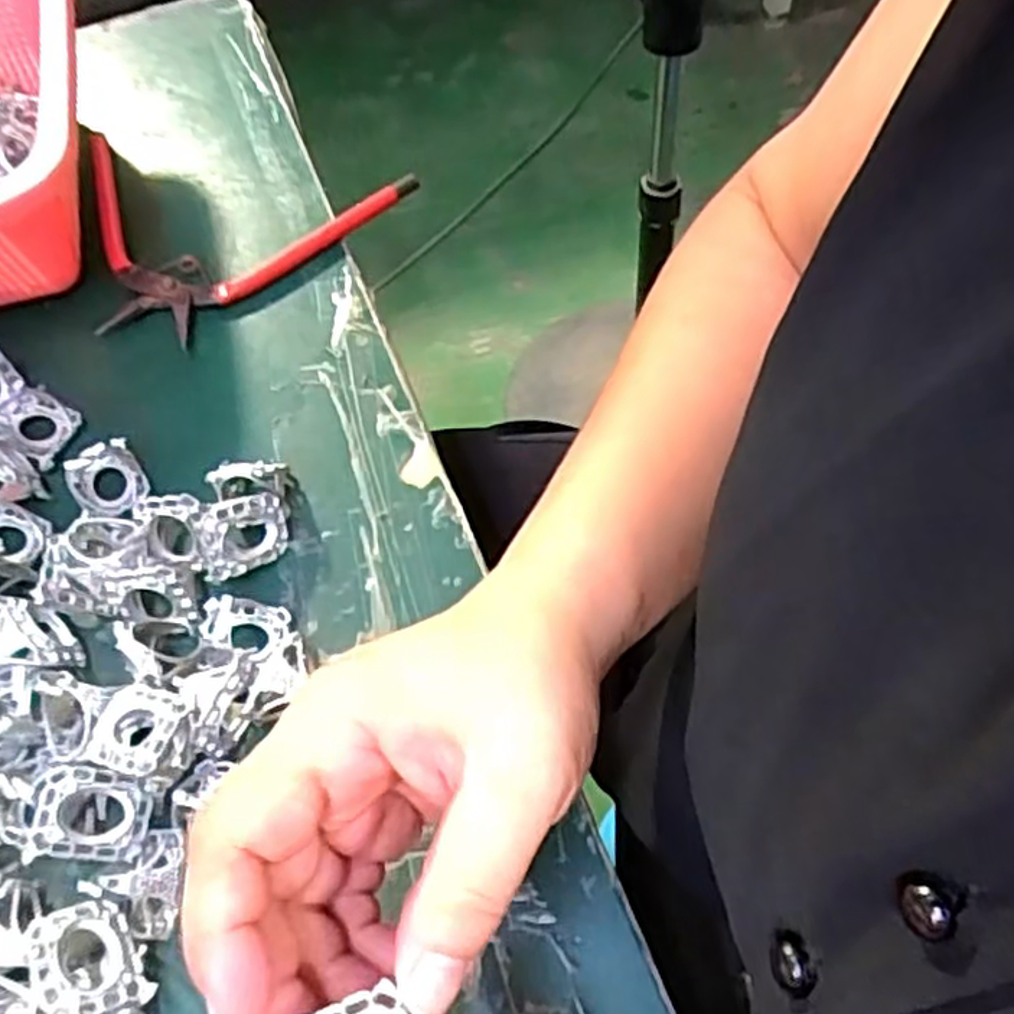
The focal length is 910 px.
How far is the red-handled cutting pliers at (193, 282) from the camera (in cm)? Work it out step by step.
Opposite edges: (87, 144), (417, 189)
Physical span parallel to the image plane ~ 15.2 cm
Apparent span = sqrt((417 - 87)**2 + (189 - 144)**2) = 333 px
Depth = focal length * physical span / apparent span = 910 * 15.2 / 333 = 41.5 cm
